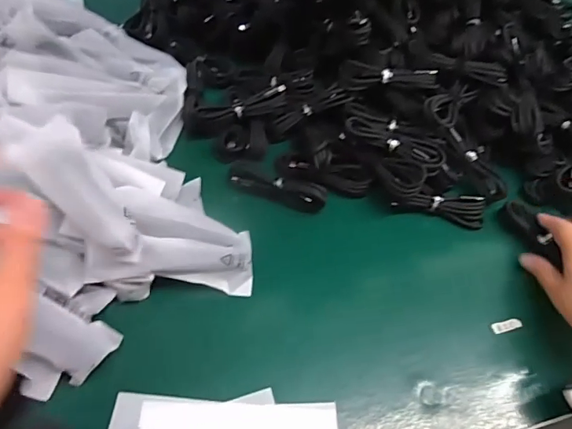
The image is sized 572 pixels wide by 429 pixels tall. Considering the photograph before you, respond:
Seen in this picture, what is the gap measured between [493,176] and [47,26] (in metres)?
0.557

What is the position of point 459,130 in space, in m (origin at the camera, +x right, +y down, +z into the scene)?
(0.201, -0.097, 0.518)

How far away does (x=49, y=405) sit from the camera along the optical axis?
361mm

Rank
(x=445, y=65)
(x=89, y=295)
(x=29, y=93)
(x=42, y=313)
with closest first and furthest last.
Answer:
(x=42, y=313)
(x=89, y=295)
(x=29, y=93)
(x=445, y=65)

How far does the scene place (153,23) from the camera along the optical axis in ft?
2.081

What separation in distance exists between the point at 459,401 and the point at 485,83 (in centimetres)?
35.2

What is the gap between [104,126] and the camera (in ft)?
1.533

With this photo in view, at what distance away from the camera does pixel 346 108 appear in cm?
51.3

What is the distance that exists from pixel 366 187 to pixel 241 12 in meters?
0.300

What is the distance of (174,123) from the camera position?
54.6 cm

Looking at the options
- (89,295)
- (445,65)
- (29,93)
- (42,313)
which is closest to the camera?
(42,313)

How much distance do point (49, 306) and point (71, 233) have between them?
0.066 m

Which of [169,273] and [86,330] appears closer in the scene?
[86,330]

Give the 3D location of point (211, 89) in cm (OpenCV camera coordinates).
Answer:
(-10.0, -16.8, 60.1)

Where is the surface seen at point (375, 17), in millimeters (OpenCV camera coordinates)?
(113, -247, 560)

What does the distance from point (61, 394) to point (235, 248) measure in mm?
190

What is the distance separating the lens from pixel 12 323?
0.790 feet

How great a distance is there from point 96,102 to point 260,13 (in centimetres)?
25.7

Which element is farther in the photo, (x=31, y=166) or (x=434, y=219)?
(x=434, y=219)

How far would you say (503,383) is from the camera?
397 mm

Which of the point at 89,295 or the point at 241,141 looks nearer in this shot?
the point at 89,295

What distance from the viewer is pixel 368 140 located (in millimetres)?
490

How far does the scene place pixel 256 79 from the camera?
59.1 centimetres
